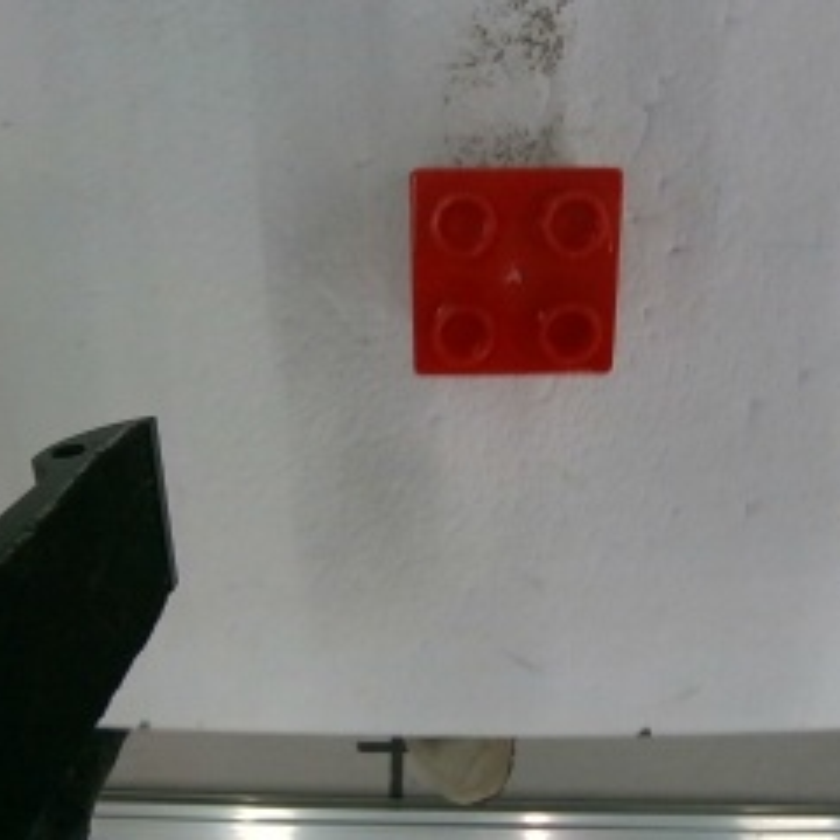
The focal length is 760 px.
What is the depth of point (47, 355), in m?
0.161
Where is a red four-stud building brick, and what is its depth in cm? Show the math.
Position in the image: (516, 271)
Edges: (414, 269), (617, 269)
Apparent size = 617 − 414 = 203 px
True size ≈ 3.1 cm
Distance = focal length × true size ÷ apparent size = 760 × 3.1 ÷ 203 = 11.6 cm
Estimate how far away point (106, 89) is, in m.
0.143
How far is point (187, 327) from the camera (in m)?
0.159
